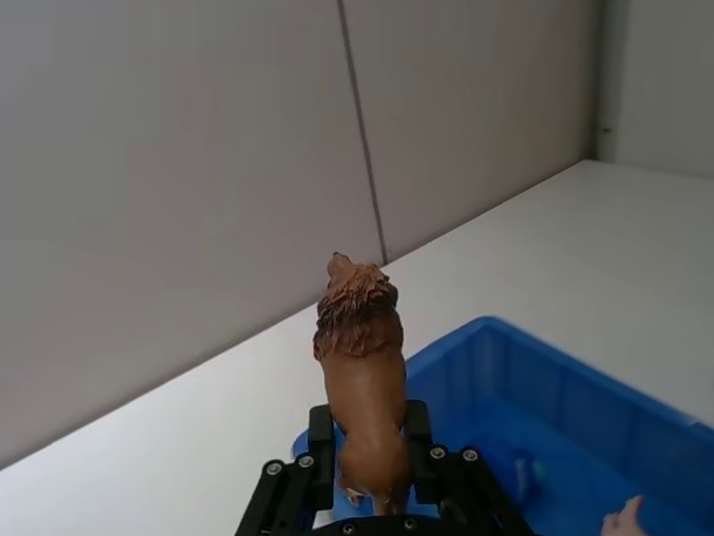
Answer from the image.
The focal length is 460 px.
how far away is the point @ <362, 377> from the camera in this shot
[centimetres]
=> 16.3 cm.
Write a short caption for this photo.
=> Gripper holding a toy lion
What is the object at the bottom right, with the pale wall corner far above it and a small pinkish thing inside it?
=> A blue plastic bin
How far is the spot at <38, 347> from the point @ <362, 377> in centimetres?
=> 34.4 cm.
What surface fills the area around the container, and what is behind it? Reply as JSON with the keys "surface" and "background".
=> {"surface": "plain white surface", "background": "pale wall panels with a dark seam"}
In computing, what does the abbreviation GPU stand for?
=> Graphics processing unit
